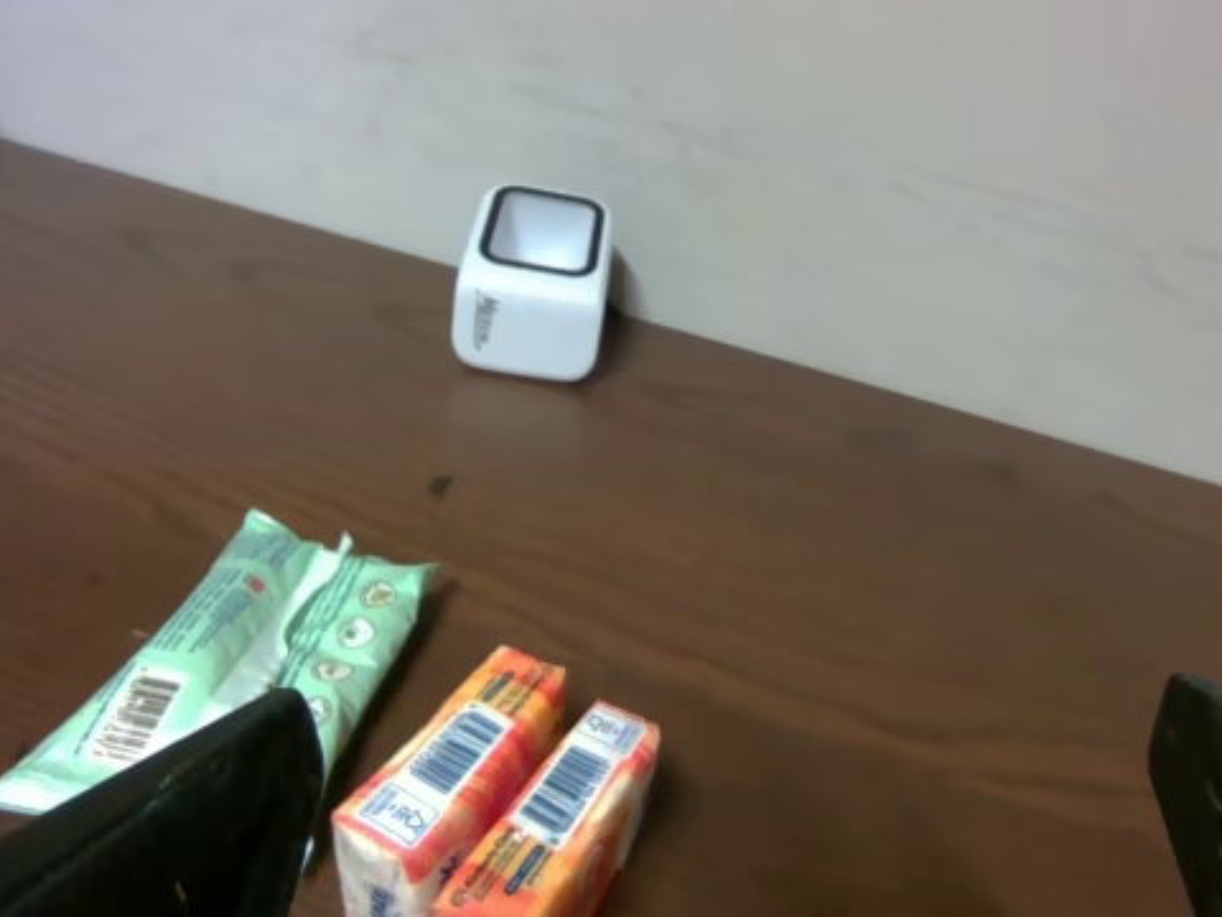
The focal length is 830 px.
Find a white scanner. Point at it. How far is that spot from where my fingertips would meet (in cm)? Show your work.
Where the fingertips would meet: at (718, 758), depth ≈ 9.5 cm
White scanner: at (533, 281), depth ≈ 48.9 cm
Ahead = object depth - fingertip depth = 48.9 - 9.5 = 39.4 cm
Right of the fingertips ≈ -11.0 cm
Down from the fingertips ≈ -13.7 cm
Total distance = √(ahead² + right² + down²) = √(39.4² + (-11.0)² + (-13.7)²) = 43.1 cm
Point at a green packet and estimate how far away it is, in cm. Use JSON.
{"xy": [204, 655], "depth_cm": 25.6}
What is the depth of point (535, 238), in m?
0.523
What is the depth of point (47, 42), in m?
0.633
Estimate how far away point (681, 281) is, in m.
0.612
